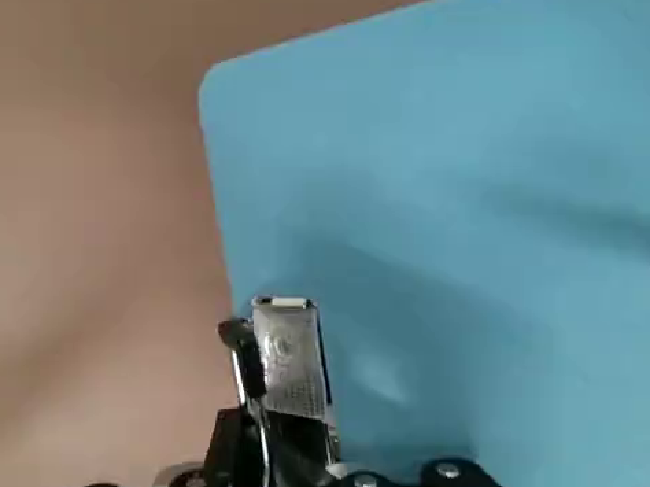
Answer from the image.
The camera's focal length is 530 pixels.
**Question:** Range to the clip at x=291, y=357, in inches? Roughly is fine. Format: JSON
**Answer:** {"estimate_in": 5}

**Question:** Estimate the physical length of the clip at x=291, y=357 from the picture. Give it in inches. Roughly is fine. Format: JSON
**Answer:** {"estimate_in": 1}

